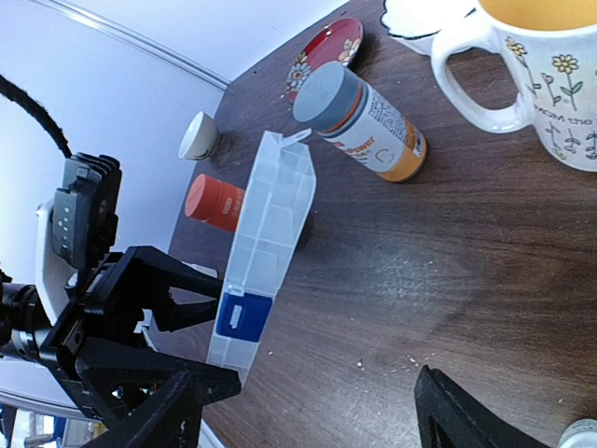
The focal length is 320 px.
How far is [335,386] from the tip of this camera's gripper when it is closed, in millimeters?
177

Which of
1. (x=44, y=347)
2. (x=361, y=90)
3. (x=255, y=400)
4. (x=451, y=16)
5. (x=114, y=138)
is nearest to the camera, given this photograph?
(x=44, y=347)

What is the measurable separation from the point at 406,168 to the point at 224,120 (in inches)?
22.93

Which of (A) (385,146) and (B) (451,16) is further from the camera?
(B) (451,16)

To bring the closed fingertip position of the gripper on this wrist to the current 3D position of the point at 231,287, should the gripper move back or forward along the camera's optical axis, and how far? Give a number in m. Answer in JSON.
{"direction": "forward", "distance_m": 0.026}

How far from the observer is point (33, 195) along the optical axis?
1.863 feet

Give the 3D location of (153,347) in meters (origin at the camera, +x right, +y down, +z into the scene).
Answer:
(-0.342, 0.287, 0.628)

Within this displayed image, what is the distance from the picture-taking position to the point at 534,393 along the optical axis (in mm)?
131

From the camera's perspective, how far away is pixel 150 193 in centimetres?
76.0

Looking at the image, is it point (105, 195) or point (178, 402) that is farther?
point (105, 195)

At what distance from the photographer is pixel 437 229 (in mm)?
224

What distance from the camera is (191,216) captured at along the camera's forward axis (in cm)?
33.4

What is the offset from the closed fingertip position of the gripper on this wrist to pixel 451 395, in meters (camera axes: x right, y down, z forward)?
(0.038, -0.008, -0.022)

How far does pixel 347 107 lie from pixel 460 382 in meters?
0.19

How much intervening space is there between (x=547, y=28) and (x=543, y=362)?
193mm

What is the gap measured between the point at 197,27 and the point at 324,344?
74.4 centimetres

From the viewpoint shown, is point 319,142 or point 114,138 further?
point 114,138

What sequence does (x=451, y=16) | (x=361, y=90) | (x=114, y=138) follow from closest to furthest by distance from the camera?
(x=361, y=90)
(x=451, y=16)
(x=114, y=138)

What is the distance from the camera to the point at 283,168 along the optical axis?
0.11 m

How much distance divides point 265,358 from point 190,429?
26.2 centimetres

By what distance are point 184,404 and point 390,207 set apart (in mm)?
227

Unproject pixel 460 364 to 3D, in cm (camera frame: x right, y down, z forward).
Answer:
(10.3, 9.3, 17.5)

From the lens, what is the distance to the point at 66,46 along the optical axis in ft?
1.92

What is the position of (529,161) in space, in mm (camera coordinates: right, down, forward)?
(157, -42, 178)

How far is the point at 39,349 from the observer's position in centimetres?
11.1

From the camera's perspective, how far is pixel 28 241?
1.838 ft

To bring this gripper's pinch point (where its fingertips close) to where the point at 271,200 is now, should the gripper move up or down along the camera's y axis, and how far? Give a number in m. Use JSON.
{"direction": "up", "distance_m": 0.062}
